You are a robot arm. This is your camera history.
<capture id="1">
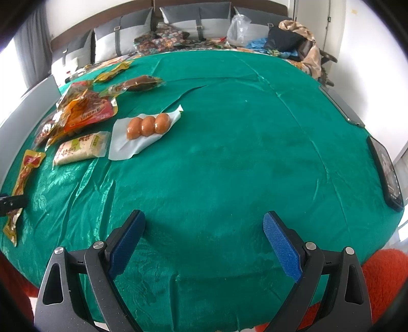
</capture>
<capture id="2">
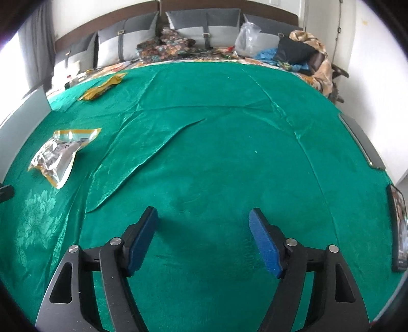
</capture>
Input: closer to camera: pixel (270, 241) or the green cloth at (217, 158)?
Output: pixel (270, 241)
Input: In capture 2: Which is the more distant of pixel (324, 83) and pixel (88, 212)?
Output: pixel (324, 83)
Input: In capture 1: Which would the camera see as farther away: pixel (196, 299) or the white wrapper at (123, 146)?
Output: the white wrapper at (123, 146)
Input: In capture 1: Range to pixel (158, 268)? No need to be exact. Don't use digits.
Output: four inches
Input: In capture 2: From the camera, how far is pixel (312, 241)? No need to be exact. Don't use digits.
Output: four inches
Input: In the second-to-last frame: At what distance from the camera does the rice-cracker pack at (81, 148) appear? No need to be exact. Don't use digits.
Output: six inches
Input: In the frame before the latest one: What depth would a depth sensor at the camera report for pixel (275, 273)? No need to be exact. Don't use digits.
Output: three inches
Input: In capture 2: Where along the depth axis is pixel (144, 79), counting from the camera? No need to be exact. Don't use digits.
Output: thirteen inches
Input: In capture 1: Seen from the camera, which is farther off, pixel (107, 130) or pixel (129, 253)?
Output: pixel (107, 130)
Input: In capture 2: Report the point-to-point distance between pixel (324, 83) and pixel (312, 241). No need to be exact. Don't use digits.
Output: forty-three inches
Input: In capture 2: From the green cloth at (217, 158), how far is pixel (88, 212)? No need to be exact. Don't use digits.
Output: five inches
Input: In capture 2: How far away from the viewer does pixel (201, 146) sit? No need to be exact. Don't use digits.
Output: seven inches
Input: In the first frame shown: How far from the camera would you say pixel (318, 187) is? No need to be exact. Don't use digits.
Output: five inches
